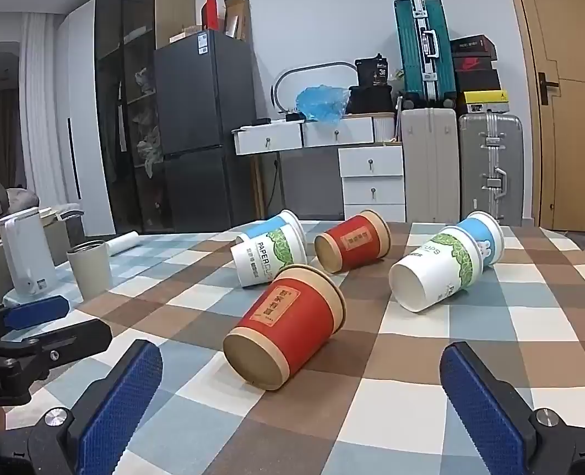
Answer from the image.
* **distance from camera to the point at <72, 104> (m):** 3.67
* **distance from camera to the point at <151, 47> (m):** 2.97
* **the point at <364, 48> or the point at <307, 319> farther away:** point at <364, 48>
